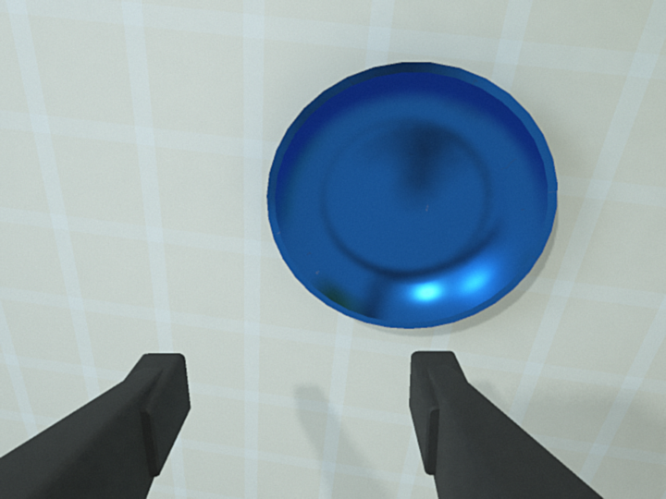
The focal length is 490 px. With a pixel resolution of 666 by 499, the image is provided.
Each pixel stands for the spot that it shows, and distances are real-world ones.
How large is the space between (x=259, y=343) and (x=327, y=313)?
0.122ft

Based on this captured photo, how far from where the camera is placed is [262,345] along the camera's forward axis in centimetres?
22.6

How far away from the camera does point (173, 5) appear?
16.3 cm

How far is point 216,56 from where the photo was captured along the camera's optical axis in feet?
0.55

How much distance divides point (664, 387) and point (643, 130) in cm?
11.6

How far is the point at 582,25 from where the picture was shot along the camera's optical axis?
15.1 centimetres

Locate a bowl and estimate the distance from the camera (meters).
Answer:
(412, 195), 0.179 meters

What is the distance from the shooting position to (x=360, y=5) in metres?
0.16

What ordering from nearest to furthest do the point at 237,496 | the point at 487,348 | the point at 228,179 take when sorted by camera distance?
the point at 228,179 < the point at 487,348 < the point at 237,496

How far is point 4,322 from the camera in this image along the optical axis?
0.782ft

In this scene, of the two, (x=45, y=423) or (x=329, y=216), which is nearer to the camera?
(x=329, y=216)

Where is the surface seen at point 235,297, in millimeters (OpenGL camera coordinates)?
(-43, -21, -215)

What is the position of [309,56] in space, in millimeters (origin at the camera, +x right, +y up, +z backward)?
(-8, 65, -165)

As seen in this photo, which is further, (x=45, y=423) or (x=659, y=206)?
(x=45, y=423)

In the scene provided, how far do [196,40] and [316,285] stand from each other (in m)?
0.10

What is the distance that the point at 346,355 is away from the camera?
8.75 inches

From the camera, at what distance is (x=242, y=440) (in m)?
0.26

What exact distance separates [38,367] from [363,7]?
0.23 m
